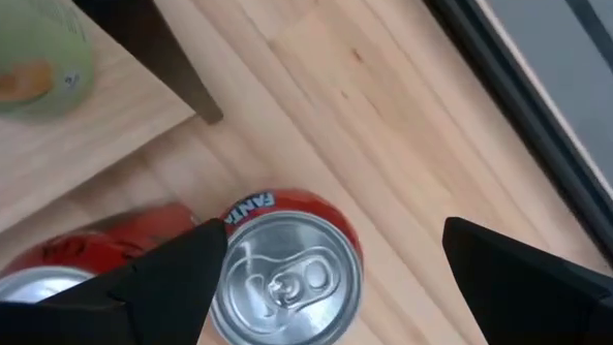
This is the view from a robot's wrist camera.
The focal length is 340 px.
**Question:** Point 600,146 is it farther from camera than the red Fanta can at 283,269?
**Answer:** Yes

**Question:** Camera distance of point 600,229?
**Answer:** 25.5 cm

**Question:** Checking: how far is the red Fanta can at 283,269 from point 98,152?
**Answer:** 12.9 cm

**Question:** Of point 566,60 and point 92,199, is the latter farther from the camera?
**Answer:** No

